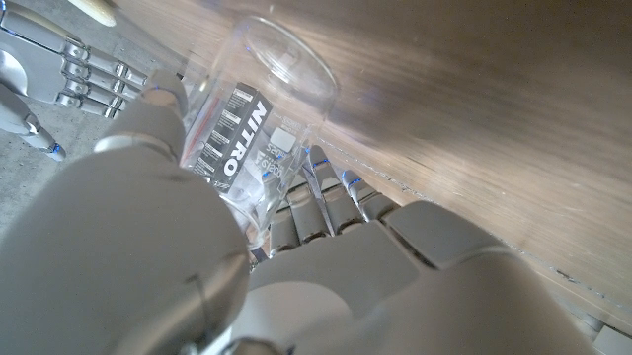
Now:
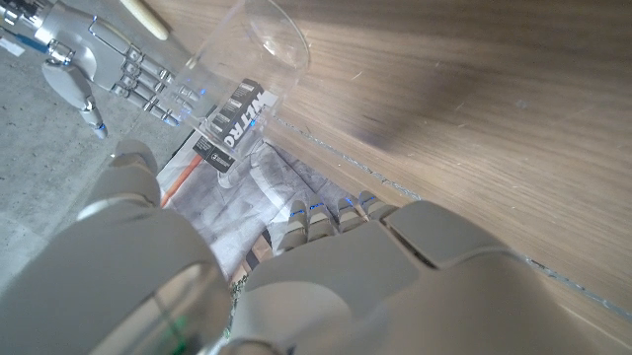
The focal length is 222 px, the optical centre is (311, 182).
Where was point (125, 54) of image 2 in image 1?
[63, 52]
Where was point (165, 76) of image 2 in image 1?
[124, 72]
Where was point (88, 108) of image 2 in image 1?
[32, 132]
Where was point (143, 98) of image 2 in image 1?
[101, 103]
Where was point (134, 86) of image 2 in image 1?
[86, 91]
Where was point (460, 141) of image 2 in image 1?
[543, 216]
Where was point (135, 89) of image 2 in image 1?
[88, 94]
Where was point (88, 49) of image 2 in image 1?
[7, 55]
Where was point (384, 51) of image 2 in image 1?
[489, 146]
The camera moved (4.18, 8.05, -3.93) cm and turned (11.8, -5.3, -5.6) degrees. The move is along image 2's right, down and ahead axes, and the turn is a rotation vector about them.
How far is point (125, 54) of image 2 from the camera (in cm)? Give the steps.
Match in image 1: (63, 52)
Lens distortion: small, but non-square pixels can throw off triangulation
Estimated depth ≈ 36.0 cm
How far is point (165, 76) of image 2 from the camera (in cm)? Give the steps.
Match in image 1: (124, 72)
Lens distortion: small, but non-square pixels can throw off triangulation
Estimated depth ≈ 40.8 cm
